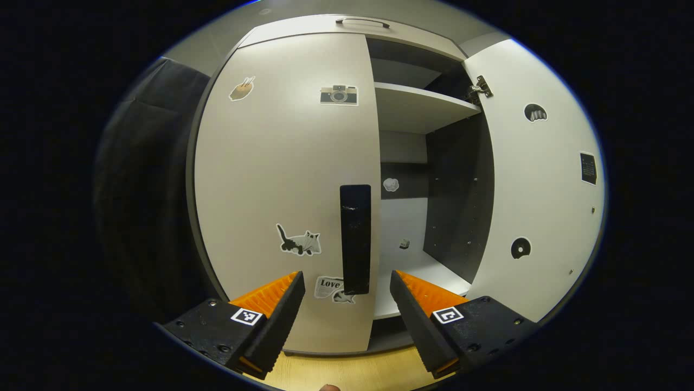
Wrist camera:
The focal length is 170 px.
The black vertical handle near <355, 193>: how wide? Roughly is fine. Roughly 3 cm.
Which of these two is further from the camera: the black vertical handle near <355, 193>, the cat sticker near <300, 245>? The cat sticker.
